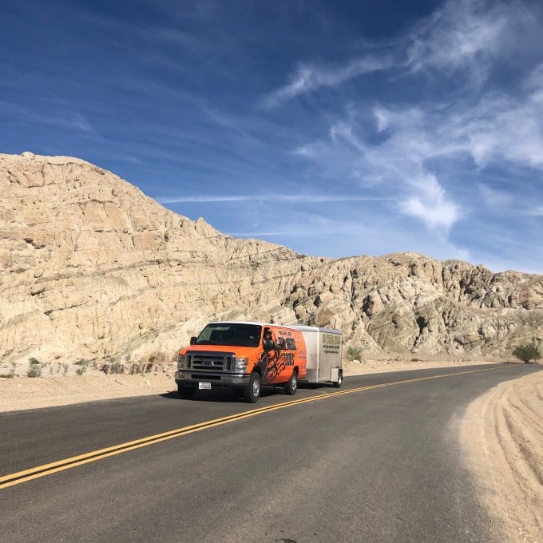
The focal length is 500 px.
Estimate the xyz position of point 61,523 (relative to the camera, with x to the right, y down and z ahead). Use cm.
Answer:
(-190, 229, 455)

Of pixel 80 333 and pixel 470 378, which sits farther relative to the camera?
pixel 80 333

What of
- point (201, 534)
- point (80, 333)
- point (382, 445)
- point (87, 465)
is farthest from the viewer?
point (80, 333)

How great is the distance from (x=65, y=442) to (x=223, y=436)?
2600 mm

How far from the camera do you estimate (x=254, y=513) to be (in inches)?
200

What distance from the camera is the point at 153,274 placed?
70500 mm

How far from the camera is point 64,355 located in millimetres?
54000

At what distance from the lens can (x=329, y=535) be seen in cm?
460

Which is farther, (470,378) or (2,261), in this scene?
(2,261)

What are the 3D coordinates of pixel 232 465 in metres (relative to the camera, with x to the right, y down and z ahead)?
(-0.53, 2.68, 6.89)

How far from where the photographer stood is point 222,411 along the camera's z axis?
12.1 m

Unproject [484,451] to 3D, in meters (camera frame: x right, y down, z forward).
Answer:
(3.82, 3.23, 8.98)

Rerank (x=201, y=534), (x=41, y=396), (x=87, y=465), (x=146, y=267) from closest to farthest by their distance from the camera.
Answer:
(x=201, y=534)
(x=87, y=465)
(x=41, y=396)
(x=146, y=267)

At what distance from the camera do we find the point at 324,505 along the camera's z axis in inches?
214

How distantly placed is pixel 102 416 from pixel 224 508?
21.0ft

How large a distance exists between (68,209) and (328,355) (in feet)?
198

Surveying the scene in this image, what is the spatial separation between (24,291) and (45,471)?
194 ft

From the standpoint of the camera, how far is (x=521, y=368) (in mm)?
46938

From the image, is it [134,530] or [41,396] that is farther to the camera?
[41,396]

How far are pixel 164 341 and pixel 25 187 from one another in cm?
3425

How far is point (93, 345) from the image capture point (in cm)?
5778

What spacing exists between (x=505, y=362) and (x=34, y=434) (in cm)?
6528

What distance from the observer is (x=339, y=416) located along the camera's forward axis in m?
12.1
